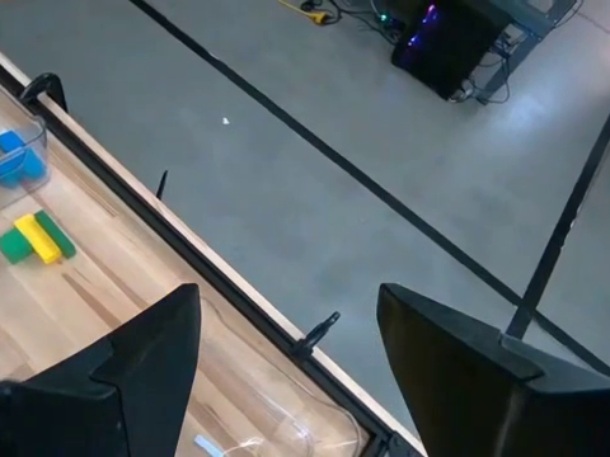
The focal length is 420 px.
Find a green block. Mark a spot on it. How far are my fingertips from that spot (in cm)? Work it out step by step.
Where the fingertips would meet: pixel (296, 299), depth ≈ 10.9 cm
Green block: pixel (48, 224), depth ≈ 56.9 cm
Ahead = object depth - fingertip depth = 56.9 - 10.9 = 46.0 cm
Right of the fingertips ≈ -29.7 cm
Down from the fingertips ≈ -2.6 cm
Distance = √(ahead² + right² + down²) = √(46.0² + (-29.7)² + (-2.6)²) = 54.8 cm
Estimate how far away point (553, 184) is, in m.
2.42
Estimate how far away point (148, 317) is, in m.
0.08
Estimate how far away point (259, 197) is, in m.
1.86
